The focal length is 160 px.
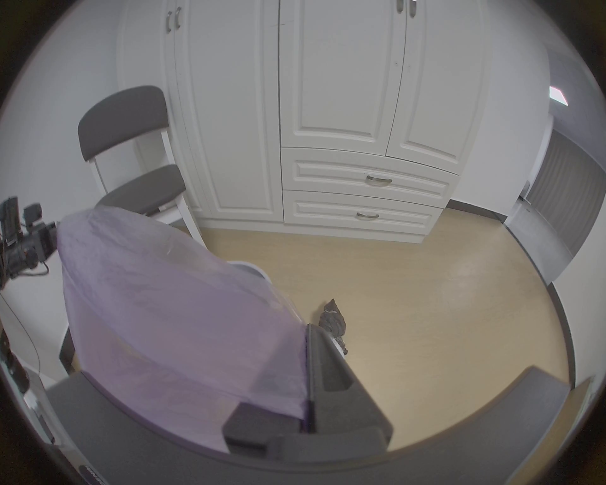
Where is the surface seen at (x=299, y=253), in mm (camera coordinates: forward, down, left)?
(780, 50, 20)

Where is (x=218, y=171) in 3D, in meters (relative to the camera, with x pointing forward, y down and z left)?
(0.636, -0.313, 0.374)

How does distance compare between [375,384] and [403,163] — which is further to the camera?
[403,163]

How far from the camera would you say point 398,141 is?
494 millimetres

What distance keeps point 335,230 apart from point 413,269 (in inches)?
17.61

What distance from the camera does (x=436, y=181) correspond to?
56.7 centimetres

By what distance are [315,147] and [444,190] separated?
61.4 centimetres

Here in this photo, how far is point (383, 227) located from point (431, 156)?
15.66 inches

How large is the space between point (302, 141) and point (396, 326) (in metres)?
0.769

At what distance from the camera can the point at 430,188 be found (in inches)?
23.38

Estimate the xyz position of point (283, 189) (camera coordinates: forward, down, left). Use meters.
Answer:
(0.683, -0.230, 0.083)

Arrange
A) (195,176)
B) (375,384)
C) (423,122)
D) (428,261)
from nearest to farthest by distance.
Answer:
(375,384), (423,122), (195,176), (428,261)

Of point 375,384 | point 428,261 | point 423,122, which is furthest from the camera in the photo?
point 428,261

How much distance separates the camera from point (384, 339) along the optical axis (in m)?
0.495

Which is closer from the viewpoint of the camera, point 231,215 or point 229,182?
point 229,182

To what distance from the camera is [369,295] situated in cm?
62.5

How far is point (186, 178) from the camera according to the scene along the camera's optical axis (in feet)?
2.147

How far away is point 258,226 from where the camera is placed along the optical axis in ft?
2.828

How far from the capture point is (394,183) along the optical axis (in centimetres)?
60.9

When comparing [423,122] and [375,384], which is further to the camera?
[423,122]

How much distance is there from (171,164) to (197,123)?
0.192 metres

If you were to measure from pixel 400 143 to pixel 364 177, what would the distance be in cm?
19.3

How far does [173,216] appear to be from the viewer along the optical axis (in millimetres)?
381
